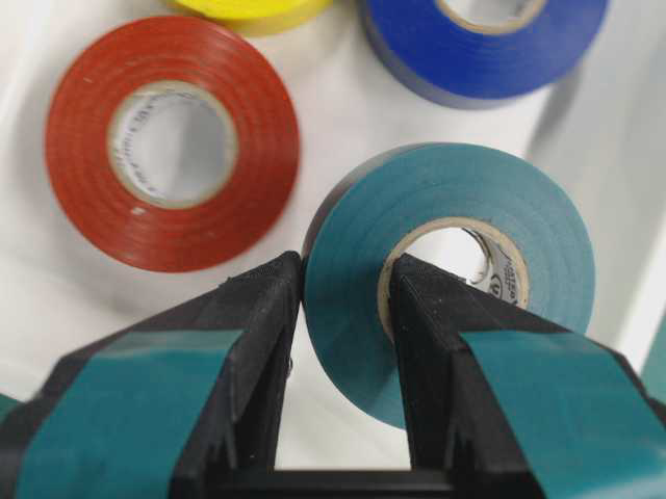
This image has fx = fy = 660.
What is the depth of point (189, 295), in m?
0.21
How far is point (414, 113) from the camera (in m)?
0.21
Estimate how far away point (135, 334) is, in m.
0.10
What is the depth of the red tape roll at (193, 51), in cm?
18.5
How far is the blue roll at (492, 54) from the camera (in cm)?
19.4
